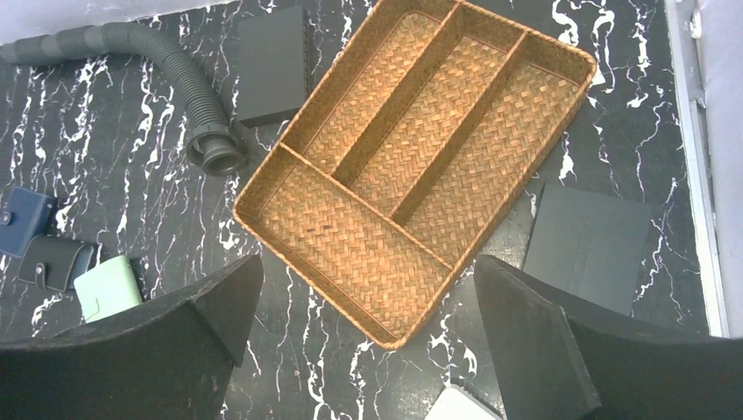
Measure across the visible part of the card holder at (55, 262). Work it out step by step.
Actual size ≈ 7.3 cm
Edge pixels: (50, 289), (61, 238)
Size in pixels = √((61 − 50)² + (289 − 238)²) = 52 px
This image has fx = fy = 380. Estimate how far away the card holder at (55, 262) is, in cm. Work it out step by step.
Depth = focal length × actual size / size in pixels = 380 × 7.3 / 52 = 53.3 cm
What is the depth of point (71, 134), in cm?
63.1
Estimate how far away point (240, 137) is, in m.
0.516
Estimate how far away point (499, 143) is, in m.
0.435
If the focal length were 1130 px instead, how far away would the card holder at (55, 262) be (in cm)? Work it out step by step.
Depth = focal length × actual size / size in pixels = 1130 × 7.3 / 52 = 158.6 cm
